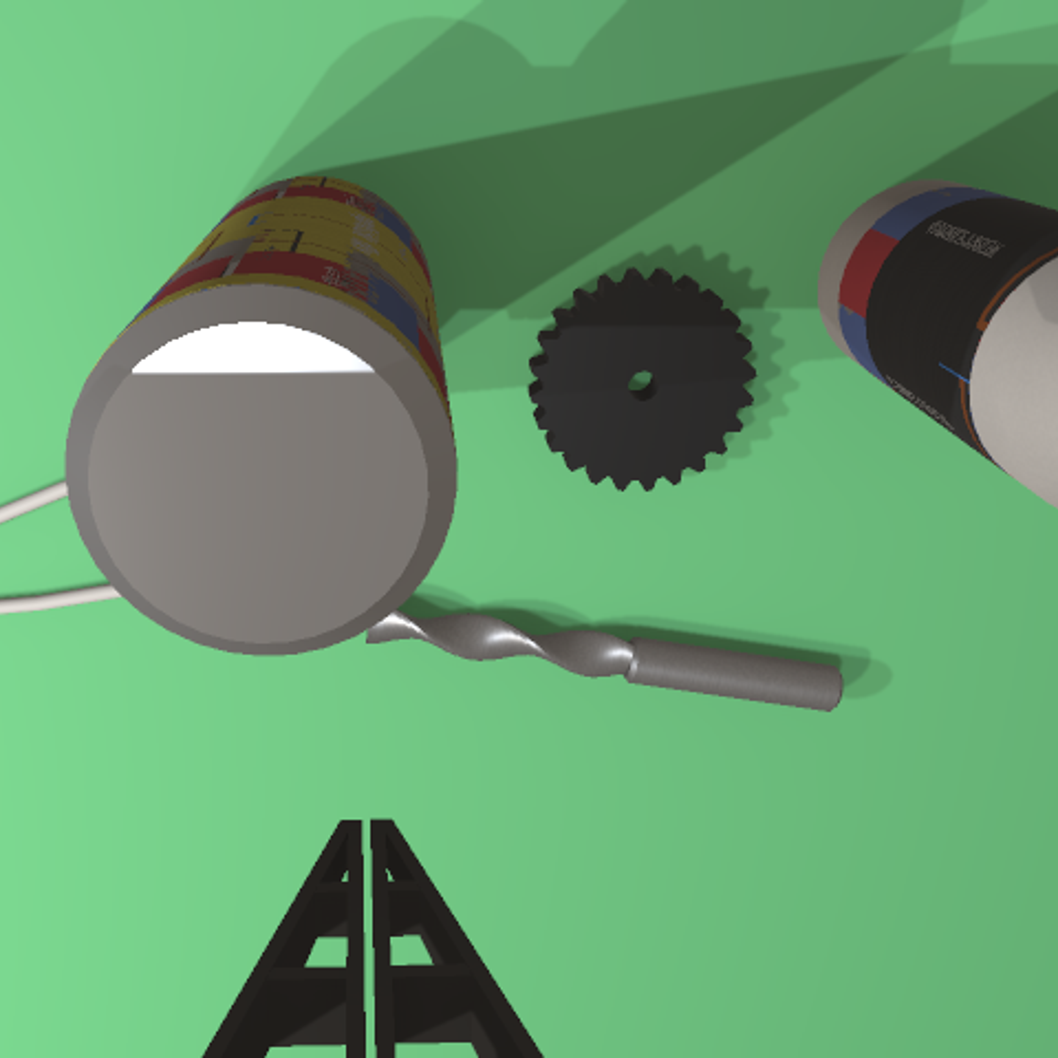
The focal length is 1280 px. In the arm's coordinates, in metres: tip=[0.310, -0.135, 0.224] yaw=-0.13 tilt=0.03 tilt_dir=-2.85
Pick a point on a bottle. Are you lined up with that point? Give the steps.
Bottle: at (968, 320)
Where the gripper would land: (379, 449)
Offset right in the image ≈ 0.102 m
Offset up in the image ≈ 0.047 m
Image right, in the arm's axes = (cos(yaw), sin(yaw)) = (cos(-0.13), sin(-0.13)) = (0.992, -0.130)
Image up, in the arm's axes = (-sin(yaw), cos(yaw)) = (0.130, 0.992)
Move = offset right · image right + offset up · image up = 0.102 · (0.992, -0.130) + 0.047 · (0.130, 0.992) = (0.107, 0.033) m
New position = tip + move = (0.310, -0.135) + (0.107, 0.033) = (0.417, -0.102) m
Distance to move = √(0.107² + 0.033²) = 0.112 m
Lined up (within 0.02 m)? 0.112 ≥ 0.02, so no
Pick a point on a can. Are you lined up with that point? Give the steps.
Can: at (274, 428)
Where the gripper would land: (379, 449)
Offset right in the image ≈ -0.011 m
Offset up in the image ≈ 0.046 m
Image right, in the arm's axes = (cos(yaw), sin(yaw)) = (cos(-0.13), sin(-0.13)) = (0.992, -0.130)
Image up, in the arm's axes = (-sin(yaw), cos(yaw)) = (0.130, 0.992)
Move = offset right · image right + offset up · image up = -0.011 · (0.992, -0.130) + 0.046 · (0.130, 0.992) = (-0.005, 0.047) m
New position = tip + move = (0.310, -0.135) + (-0.005, 0.047) = (0.305, -0.088) m
Distance to move = √((-0.005)² + 0.047²) = 0.047 m
Lined up (within 0.02 m)? 0.047 ≥ 0.02, so no
